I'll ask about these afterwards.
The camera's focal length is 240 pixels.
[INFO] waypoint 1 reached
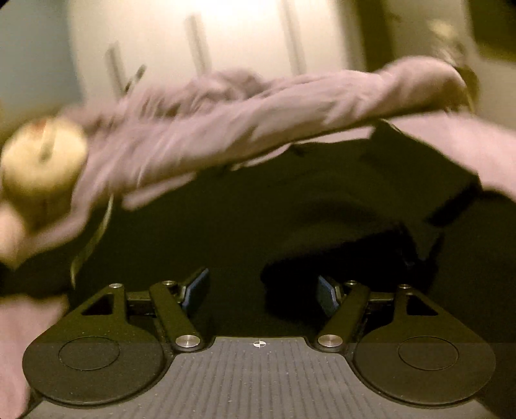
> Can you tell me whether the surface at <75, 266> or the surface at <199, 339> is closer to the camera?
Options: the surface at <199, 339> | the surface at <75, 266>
the surface at <199, 339>
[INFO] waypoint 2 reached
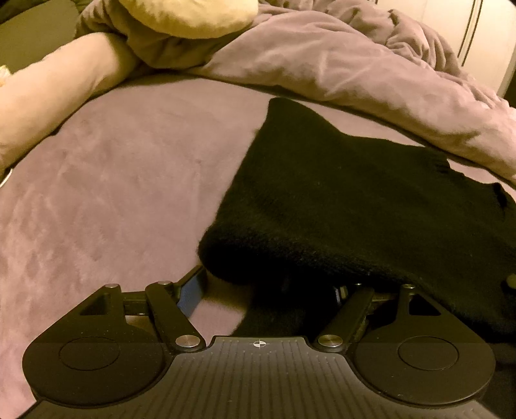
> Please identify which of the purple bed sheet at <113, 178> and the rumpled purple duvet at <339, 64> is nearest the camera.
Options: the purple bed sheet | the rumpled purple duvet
the purple bed sheet
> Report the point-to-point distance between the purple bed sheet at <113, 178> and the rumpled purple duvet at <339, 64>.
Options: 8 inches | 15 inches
15 inches
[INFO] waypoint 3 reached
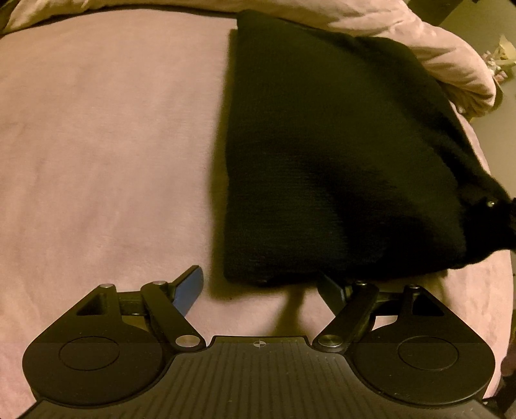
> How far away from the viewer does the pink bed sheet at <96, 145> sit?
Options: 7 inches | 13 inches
7 inches
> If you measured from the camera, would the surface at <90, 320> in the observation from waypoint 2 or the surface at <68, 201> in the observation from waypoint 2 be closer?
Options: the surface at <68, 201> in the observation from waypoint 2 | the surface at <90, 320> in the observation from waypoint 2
the surface at <90, 320> in the observation from waypoint 2
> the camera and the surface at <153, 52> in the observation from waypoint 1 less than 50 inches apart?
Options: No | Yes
No
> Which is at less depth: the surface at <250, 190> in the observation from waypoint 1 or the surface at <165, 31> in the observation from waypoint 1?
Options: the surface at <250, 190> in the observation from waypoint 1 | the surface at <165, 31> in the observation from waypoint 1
the surface at <250, 190> in the observation from waypoint 1
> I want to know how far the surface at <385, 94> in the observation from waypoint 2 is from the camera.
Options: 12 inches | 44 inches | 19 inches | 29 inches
12 inches
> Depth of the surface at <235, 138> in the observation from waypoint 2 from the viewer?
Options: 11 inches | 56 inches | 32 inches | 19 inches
11 inches
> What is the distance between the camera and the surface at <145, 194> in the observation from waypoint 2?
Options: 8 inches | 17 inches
8 inches
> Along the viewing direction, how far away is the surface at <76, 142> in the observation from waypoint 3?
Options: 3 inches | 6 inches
6 inches
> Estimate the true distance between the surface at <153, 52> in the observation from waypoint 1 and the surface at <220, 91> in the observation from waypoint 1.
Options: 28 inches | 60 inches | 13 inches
60 inches
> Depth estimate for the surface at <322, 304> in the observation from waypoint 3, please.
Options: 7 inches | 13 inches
7 inches
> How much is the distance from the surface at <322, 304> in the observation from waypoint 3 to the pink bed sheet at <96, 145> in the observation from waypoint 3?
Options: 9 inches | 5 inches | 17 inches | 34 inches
9 inches
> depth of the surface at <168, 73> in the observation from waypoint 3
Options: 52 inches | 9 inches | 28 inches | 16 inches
9 inches
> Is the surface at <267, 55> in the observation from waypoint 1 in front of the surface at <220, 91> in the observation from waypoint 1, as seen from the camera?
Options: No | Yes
No
